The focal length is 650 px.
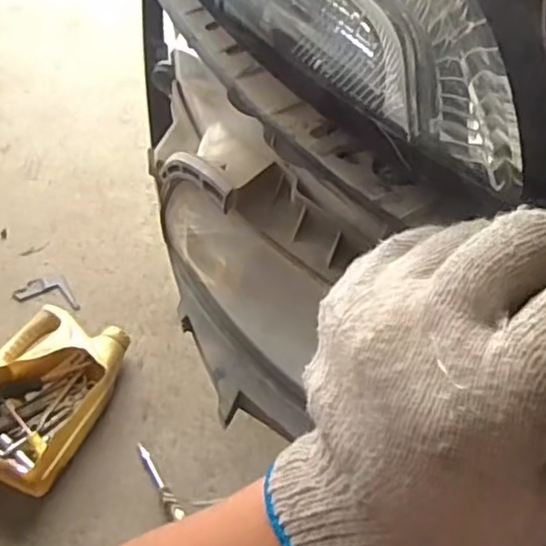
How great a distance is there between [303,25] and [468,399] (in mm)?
154

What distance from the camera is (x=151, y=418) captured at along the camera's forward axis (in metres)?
1.11

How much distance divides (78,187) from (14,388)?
21.65 inches

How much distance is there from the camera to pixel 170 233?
18.90 inches

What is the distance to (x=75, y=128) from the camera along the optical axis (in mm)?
1650

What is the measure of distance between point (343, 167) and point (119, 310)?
1068 millimetres

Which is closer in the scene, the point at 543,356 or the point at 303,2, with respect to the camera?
the point at 543,356

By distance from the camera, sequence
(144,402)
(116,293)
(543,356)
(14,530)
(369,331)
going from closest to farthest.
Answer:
(543,356), (369,331), (14,530), (144,402), (116,293)

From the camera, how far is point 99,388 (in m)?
1.07

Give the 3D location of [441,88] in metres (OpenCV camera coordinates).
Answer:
(0.056, -0.061, 0.214)

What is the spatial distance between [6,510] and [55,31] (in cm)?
155.4

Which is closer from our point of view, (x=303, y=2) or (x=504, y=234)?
(x=504, y=234)

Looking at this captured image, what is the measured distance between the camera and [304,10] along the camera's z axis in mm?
241

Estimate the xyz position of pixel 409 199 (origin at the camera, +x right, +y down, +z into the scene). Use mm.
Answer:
(50, -27, 237)

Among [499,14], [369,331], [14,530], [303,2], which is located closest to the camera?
[369,331]

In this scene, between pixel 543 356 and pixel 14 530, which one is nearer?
pixel 543 356

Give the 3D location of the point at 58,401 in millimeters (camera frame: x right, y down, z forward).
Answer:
(-373, 222, 1127)

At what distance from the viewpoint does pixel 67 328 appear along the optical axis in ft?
3.75

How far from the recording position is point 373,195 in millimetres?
241

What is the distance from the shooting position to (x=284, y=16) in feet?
0.80

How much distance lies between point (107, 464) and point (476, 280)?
1018 mm

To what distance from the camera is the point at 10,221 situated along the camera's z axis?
1435 mm

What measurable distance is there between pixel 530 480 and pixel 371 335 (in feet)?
0.17
